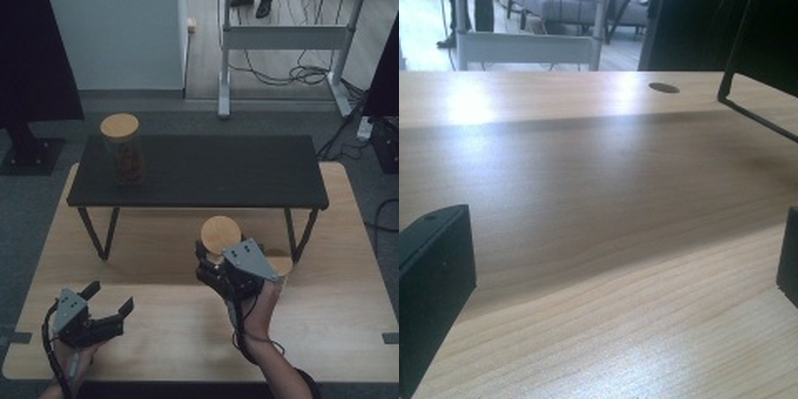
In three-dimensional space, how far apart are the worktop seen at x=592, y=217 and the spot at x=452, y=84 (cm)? 34.0 centimeters
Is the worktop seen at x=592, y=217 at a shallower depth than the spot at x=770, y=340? no
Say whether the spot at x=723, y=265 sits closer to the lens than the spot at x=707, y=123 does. yes
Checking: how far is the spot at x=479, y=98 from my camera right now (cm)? 45.6 centimeters
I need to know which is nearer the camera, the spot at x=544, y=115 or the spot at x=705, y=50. the spot at x=544, y=115
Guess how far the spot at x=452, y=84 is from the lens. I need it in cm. 49.3 centimeters
